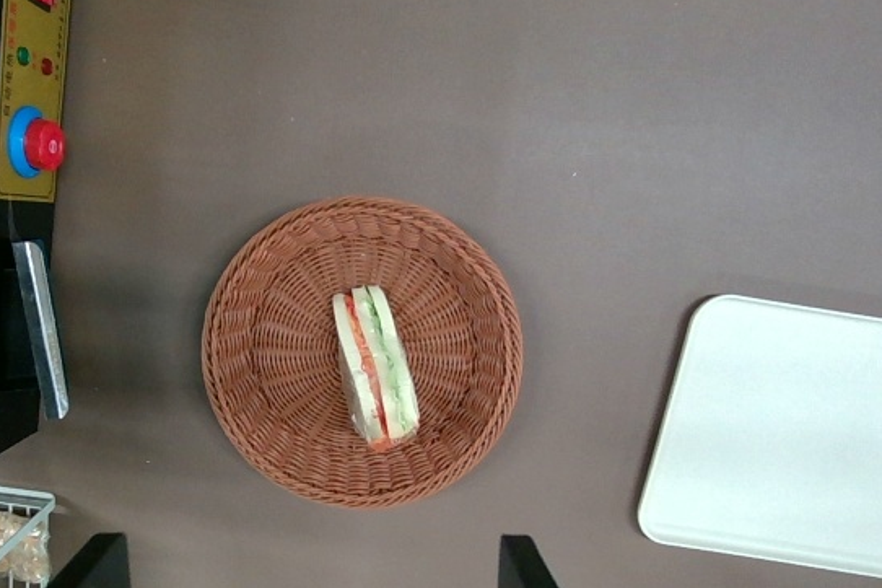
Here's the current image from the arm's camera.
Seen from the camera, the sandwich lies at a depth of 54cm.
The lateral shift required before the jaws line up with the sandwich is 2cm right.
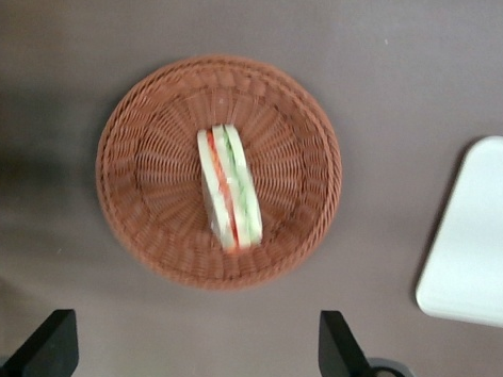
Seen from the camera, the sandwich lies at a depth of 45cm.
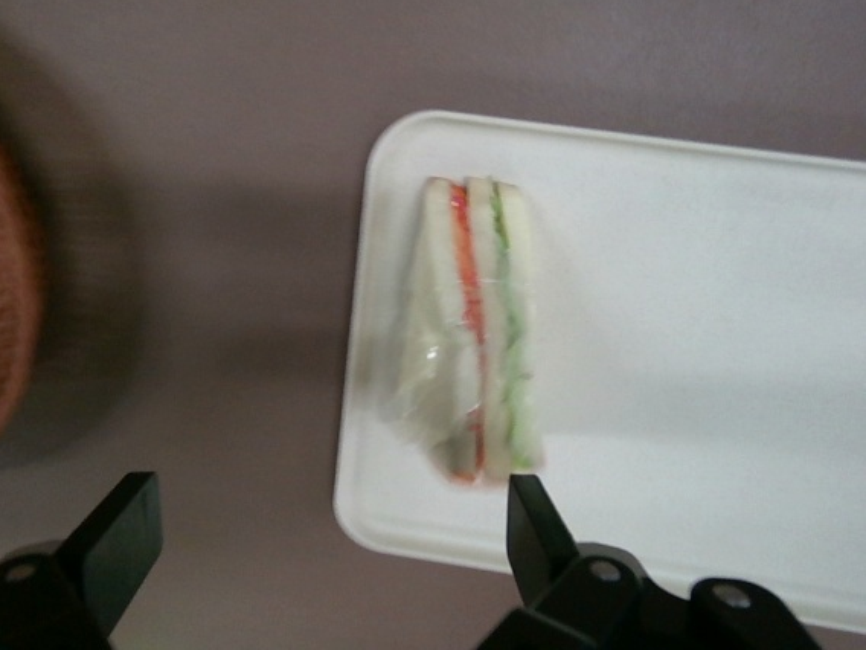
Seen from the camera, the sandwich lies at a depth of 27cm.
